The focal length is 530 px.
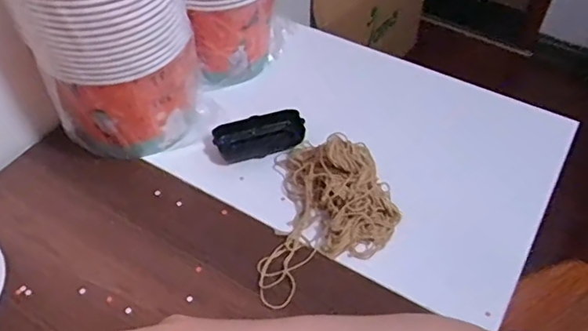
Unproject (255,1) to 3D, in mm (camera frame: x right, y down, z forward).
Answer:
(-46, -199, 639)

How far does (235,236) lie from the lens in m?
0.575

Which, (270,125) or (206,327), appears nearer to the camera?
(206,327)

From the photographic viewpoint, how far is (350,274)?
0.543 metres

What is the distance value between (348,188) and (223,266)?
155 mm

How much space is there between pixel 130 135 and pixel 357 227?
0.911ft

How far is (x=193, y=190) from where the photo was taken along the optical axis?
0.616 meters

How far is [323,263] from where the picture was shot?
0.549 metres

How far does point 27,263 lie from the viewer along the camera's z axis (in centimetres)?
54.8

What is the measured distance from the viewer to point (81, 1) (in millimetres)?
467

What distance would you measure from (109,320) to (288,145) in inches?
11.16

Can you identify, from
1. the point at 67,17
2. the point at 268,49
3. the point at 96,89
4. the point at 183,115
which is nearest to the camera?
the point at 67,17

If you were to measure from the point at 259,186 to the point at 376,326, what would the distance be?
0.283m

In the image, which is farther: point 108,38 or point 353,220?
point 353,220

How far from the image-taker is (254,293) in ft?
1.724

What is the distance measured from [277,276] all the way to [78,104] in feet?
0.949

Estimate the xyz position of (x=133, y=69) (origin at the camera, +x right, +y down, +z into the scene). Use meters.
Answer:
(-0.163, -0.098, 0.536)

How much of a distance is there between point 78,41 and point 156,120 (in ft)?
0.442

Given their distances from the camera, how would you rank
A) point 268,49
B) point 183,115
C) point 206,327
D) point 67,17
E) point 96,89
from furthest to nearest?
1. point 268,49
2. point 183,115
3. point 96,89
4. point 67,17
5. point 206,327

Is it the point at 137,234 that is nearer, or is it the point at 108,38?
the point at 108,38

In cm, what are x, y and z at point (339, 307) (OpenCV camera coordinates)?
(4.5, 13.9, 51.5)

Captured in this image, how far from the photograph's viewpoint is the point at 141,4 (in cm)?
48.9

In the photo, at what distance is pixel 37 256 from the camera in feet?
1.814
